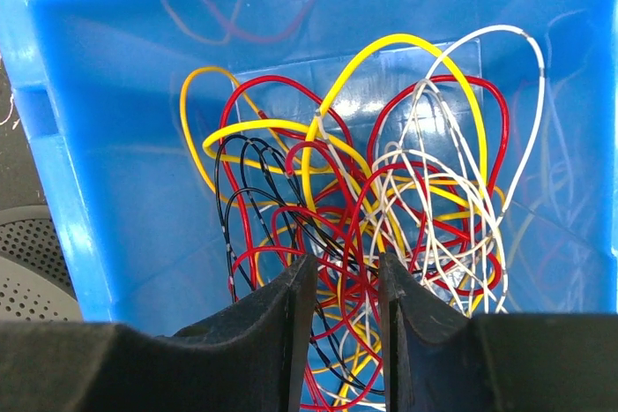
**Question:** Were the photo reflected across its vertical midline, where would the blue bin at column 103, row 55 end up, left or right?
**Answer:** right

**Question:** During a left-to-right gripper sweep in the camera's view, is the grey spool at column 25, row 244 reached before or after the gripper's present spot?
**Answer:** before

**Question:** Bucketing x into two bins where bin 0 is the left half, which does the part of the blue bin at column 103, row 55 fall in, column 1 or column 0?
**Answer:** column 0

